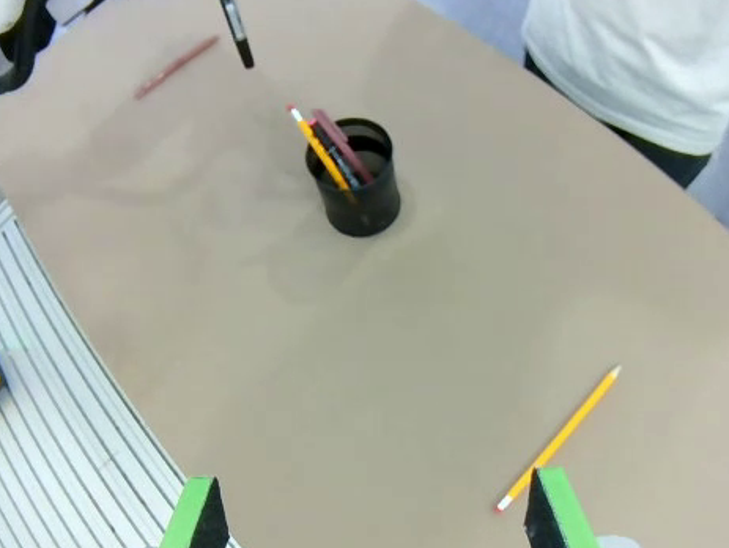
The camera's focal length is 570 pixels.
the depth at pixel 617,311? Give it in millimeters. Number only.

536

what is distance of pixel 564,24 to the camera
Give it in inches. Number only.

27.8

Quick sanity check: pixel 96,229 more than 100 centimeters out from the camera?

No

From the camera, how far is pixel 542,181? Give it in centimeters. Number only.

60.2

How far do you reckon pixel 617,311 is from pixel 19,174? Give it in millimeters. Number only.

794

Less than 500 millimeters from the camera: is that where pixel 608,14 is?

No

